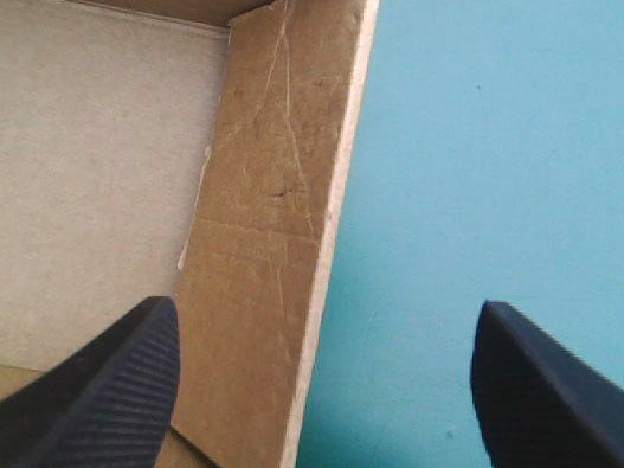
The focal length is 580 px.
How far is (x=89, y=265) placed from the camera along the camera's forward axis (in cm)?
28.0

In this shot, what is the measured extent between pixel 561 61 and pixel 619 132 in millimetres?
47

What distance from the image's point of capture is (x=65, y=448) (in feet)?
0.245

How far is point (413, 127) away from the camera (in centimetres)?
29.7

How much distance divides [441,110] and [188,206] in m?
0.136

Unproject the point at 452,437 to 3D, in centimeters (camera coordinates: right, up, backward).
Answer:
(6.9, -9.9, -29.5)

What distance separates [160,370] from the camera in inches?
4.38

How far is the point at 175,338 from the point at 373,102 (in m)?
0.205

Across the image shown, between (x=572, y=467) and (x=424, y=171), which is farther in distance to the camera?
(x=424, y=171)

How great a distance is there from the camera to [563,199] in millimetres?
298

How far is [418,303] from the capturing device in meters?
0.296

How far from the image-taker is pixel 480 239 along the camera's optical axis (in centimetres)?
29.7

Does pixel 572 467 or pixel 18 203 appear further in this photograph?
pixel 18 203

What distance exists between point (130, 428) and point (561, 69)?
28.1 cm

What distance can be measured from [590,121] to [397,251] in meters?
0.121

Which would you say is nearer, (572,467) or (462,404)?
(572,467)

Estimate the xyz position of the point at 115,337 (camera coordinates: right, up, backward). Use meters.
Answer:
(-0.033, -0.017, -0.101)

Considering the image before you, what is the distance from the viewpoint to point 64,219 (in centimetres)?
27.9

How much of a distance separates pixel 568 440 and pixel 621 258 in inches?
9.76

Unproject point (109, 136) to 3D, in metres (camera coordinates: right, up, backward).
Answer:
(-0.097, 0.047, -0.280)

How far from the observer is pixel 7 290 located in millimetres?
279
